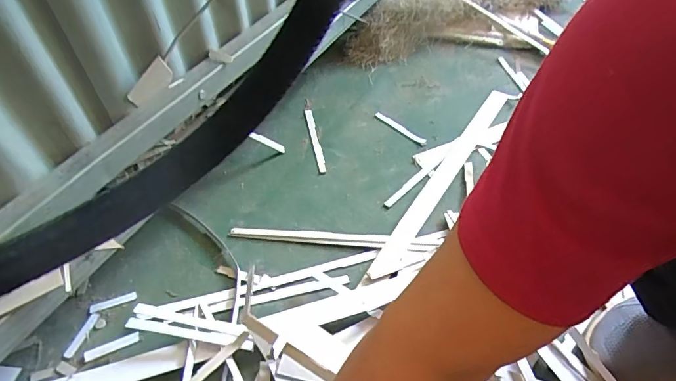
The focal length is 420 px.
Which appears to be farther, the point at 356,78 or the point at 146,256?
the point at 356,78

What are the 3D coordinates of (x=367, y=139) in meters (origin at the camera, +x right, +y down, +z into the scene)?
(0.051, -0.089, 0.729)

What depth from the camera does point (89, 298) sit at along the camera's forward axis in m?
0.54

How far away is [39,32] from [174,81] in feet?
0.45

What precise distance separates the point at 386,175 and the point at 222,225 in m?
0.26

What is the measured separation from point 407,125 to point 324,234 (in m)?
0.28

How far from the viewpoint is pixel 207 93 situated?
0.50 metres

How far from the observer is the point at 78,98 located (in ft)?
1.33

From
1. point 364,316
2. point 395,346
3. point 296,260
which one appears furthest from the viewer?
point 296,260

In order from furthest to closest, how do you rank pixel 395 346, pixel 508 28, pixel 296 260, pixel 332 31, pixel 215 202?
1. pixel 508 28
2. pixel 332 31
3. pixel 215 202
4. pixel 296 260
5. pixel 395 346

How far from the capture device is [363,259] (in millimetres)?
562

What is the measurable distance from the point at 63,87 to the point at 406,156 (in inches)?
18.77

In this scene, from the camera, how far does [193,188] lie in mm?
663

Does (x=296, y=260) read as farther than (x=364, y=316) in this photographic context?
Yes

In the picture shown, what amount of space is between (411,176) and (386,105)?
0.627 feet

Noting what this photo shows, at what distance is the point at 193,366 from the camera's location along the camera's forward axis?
459mm

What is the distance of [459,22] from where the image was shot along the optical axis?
0.89 m

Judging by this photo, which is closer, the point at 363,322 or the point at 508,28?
the point at 363,322

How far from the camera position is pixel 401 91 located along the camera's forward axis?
81.4 cm

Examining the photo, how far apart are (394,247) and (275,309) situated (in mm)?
174

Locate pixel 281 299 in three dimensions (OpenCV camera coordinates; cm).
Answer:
(-7.1, 13.7, 52.8)

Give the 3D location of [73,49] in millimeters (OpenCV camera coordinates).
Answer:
(-246, -131, 388)

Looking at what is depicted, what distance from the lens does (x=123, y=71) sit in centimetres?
42.7
